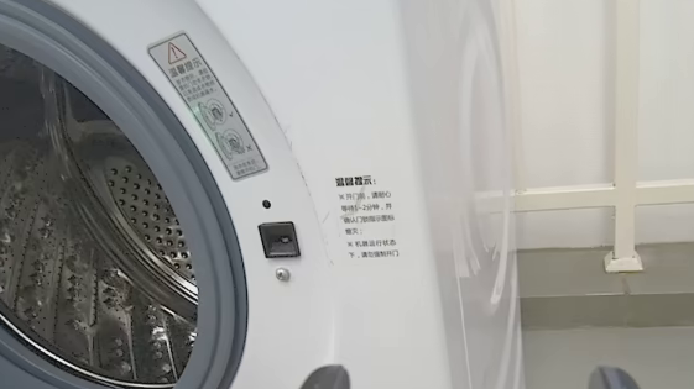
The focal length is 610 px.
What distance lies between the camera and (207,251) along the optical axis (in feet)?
1.342

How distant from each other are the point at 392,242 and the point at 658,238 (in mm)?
1212

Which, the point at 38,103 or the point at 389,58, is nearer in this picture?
the point at 389,58

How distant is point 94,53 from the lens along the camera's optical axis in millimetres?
399

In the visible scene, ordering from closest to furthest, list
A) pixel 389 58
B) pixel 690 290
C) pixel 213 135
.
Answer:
pixel 389 58, pixel 213 135, pixel 690 290

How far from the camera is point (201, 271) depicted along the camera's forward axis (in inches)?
16.30

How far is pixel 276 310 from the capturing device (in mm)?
411

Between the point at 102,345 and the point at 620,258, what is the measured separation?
1.003 m

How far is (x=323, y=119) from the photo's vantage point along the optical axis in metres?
0.344

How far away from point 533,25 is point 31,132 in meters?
0.912

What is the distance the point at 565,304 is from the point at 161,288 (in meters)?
0.759

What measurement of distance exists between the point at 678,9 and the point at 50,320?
1.192m

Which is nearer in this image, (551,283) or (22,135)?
(22,135)

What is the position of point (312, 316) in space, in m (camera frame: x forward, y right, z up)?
(0.401, -0.024, -0.080)

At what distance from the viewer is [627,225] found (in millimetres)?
1239

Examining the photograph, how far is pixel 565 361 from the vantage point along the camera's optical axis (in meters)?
1.055

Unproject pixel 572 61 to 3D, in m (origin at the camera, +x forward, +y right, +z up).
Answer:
(1.265, 0.454, 0.271)

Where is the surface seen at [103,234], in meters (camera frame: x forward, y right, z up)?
(0.900, -0.330, -0.060)

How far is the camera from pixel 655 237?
1346 mm

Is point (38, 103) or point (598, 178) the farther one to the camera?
point (598, 178)

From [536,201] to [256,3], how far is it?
1074 millimetres

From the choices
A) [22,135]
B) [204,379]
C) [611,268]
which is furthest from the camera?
[611,268]

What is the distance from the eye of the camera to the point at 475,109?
50.0cm
